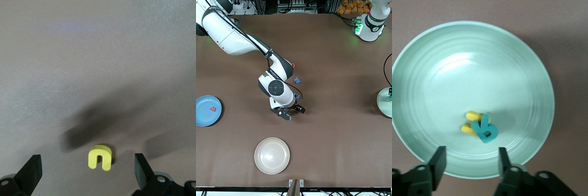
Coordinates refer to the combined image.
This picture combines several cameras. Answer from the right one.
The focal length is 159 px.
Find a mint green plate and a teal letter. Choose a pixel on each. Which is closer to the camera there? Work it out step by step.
Mint green plate: pixel (411, 52), depth: about 17.8 cm
Teal letter: pixel (485, 130), depth: about 20.6 cm
Compare the depths: 17.8 < 20.6
Answer: mint green plate
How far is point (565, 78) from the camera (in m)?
0.191
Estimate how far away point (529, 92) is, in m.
0.192
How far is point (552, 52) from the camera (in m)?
0.183
